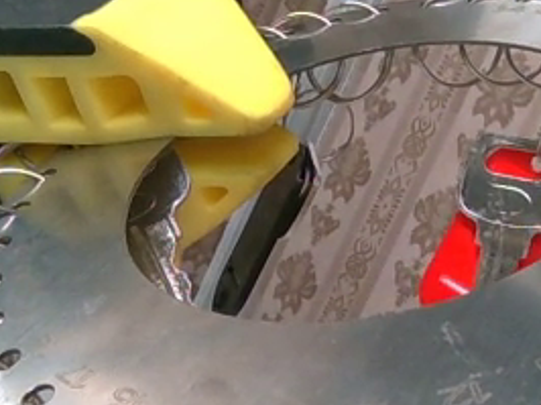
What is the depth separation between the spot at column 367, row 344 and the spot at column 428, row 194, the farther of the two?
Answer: 67.3 centimetres
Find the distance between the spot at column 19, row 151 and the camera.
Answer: 17.1 centimetres
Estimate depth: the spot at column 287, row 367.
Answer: 9.5 centimetres
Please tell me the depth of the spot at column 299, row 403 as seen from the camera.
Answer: 9.0 centimetres
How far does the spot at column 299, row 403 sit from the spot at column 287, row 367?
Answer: 0.6 centimetres
